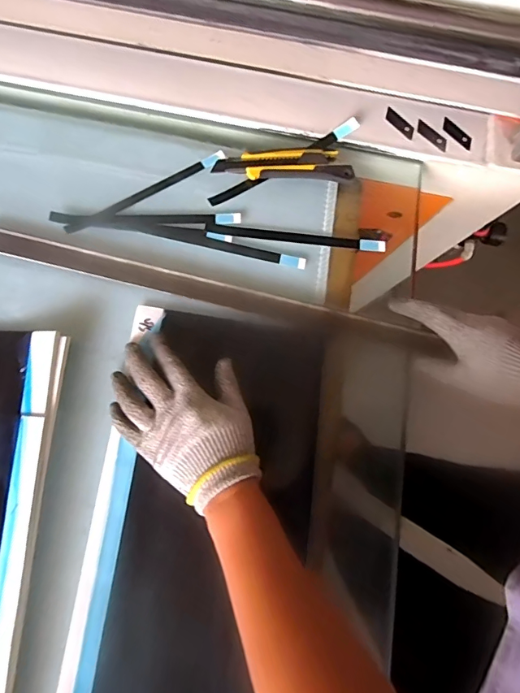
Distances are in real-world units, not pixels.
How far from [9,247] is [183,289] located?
19.5cm

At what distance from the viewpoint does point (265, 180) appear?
1.668ft

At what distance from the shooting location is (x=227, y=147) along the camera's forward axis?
543 millimetres

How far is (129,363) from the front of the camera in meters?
0.44

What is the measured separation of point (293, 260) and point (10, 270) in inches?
12.18

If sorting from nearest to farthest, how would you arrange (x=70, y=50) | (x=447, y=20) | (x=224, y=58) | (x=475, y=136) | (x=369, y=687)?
(x=369, y=687)
(x=447, y=20)
(x=224, y=58)
(x=70, y=50)
(x=475, y=136)

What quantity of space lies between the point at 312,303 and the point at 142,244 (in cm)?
19.6

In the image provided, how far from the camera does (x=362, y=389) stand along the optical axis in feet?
3.01

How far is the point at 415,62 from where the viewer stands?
0.41 m

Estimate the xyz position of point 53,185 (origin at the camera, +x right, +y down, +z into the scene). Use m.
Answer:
(-0.234, -0.182, 0.474)

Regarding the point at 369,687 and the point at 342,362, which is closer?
the point at 369,687

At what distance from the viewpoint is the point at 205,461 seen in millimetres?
411

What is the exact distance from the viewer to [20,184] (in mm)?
469

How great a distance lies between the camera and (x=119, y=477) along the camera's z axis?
435 millimetres

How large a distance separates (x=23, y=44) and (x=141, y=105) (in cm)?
15.0

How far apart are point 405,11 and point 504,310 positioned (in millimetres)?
1255

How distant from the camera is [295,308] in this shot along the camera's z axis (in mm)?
485

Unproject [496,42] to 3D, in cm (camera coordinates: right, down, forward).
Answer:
(20.8, -26.9, 39.2)

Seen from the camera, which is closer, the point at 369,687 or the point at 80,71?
the point at 369,687

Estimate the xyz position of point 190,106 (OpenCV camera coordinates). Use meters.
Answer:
(-0.084, -0.291, 0.511)

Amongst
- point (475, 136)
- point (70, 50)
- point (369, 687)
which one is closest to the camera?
point (369, 687)

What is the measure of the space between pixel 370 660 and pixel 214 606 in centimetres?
15.6
